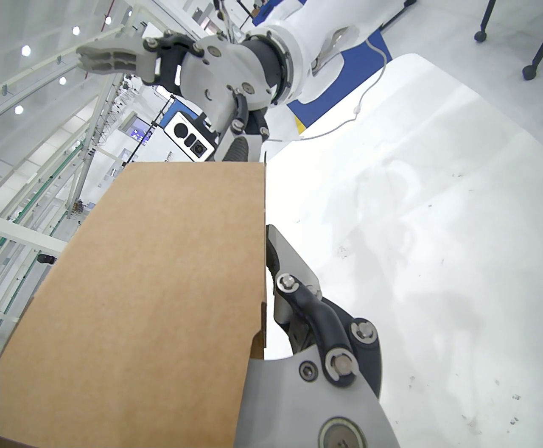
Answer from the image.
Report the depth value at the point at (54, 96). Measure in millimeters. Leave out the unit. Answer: 4200
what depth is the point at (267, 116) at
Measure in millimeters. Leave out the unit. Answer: 2744
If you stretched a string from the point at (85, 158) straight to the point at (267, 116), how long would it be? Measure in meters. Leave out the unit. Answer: 5.509
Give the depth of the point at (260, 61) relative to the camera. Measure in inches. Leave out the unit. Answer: 6.9
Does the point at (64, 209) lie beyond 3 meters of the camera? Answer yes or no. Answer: Yes
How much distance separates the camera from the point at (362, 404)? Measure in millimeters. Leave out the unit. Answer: 50
